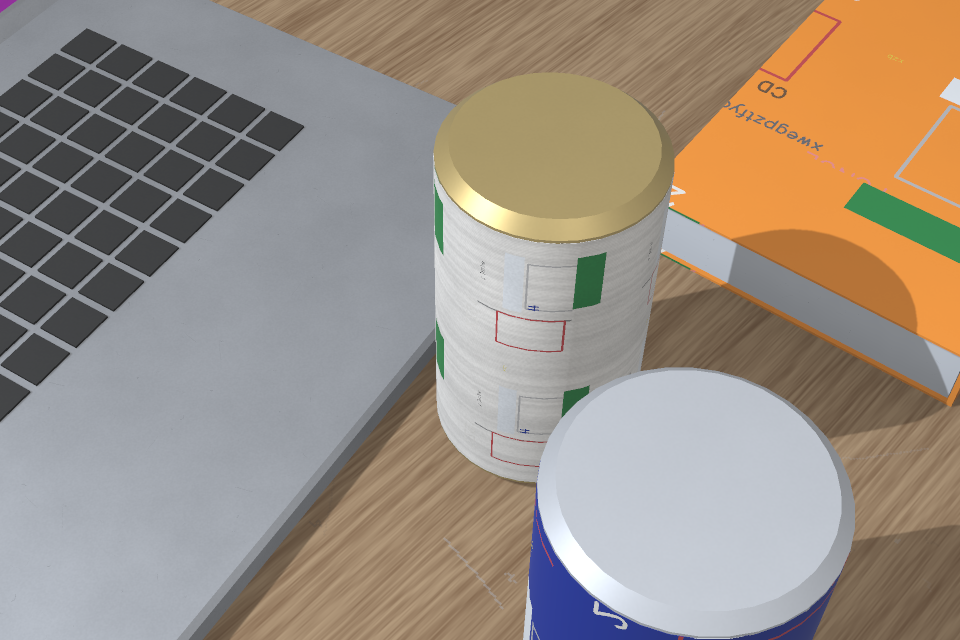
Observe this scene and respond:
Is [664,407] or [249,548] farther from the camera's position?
[249,548]

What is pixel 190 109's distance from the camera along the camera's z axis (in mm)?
545

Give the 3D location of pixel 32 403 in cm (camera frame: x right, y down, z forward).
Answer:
(-14.6, 2.7, 45.3)

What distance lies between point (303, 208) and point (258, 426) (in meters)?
0.099

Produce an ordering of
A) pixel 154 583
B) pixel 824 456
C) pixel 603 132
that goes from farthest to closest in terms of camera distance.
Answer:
pixel 154 583 → pixel 603 132 → pixel 824 456

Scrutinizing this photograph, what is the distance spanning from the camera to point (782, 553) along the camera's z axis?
309mm

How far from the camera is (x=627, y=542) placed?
31.0 cm

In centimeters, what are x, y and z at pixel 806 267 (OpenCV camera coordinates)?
(11.3, -1.8, 47.9)

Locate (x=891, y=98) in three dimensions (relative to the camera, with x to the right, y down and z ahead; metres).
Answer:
(0.159, -0.086, 0.536)

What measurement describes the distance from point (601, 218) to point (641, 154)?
0.086 feet

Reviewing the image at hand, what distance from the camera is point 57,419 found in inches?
17.68

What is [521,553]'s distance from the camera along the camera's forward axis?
0.434 metres

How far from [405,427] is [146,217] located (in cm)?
12.9

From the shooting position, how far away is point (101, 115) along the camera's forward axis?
0.542 meters

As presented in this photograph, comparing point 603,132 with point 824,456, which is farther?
point 603,132

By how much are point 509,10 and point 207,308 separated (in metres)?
0.212

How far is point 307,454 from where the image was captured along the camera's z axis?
1.450ft

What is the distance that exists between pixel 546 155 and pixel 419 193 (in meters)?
0.151

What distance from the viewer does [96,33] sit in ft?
1.880

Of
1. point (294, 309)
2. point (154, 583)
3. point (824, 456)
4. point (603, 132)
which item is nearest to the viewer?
point (824, 456)

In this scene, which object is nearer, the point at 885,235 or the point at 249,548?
the point at 249,548

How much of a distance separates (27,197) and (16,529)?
0.143 metres

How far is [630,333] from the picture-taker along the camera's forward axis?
0.404 m
